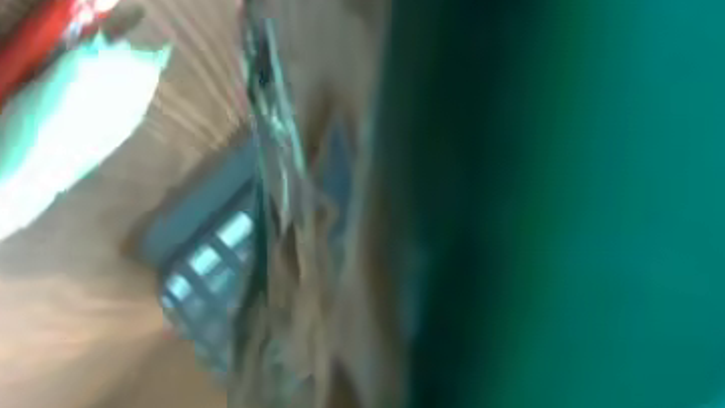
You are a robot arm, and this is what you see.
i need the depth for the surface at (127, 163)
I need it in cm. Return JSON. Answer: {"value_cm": 40.0}
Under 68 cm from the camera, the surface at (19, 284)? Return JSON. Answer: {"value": true}
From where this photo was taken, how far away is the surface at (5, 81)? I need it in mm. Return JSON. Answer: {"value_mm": 244}
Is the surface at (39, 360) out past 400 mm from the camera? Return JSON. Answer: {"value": true}
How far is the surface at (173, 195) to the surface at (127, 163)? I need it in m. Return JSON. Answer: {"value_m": 0.095}
